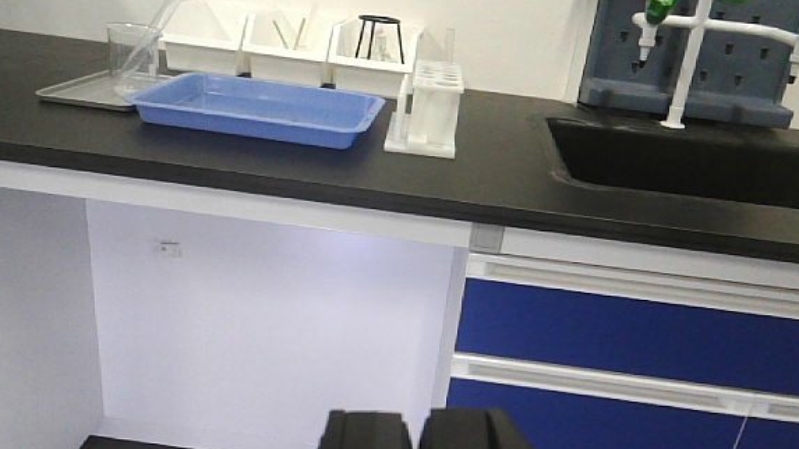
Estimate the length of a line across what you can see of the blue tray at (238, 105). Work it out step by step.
Physical size ≈ 32.6 cm
Opposite edges: (139, 93), (370, 123)
Apparent size = √((370 − 139)² + (123 − 93)²) = 233 px
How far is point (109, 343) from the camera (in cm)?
135.8
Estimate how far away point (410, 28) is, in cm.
141.4
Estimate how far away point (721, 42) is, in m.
1.353
